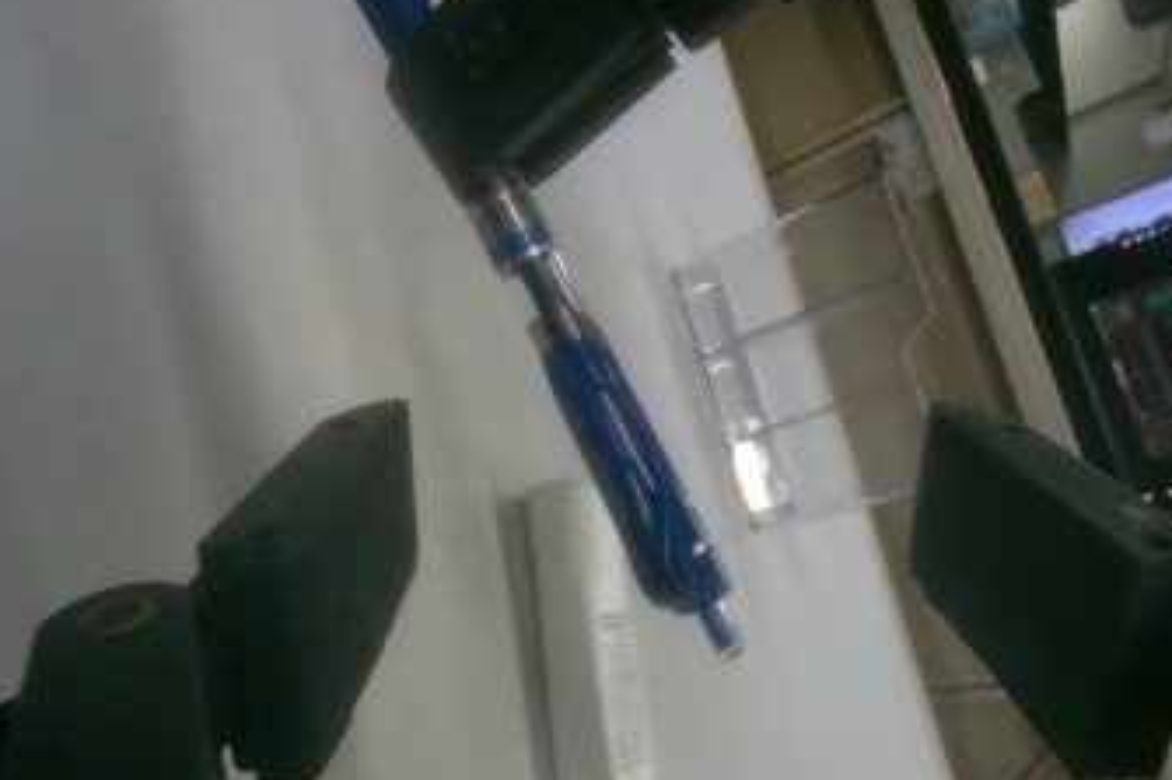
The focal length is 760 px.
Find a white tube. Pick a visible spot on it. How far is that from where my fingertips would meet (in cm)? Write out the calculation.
Where the fingertips would meet: at (653, 439), depth ~ 11.2 cm
White tube: at (592, 666), depth ~ 18.9 cm
Forward = object depth - fingertip depth = 18.9 - 11.2 = 7.7 cm
Right of the fingertips ~ -0.9 cm
Down from the fingertips ~ 6.1 cm
Total distance = sqrt(forward**2 + right**2 + down**2) = sqrt(7.7**2 + (-0.9)**2 + 6.1**2) = 9.9 cm
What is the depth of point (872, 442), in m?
0.30
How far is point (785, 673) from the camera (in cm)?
31.9
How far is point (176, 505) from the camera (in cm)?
13.9
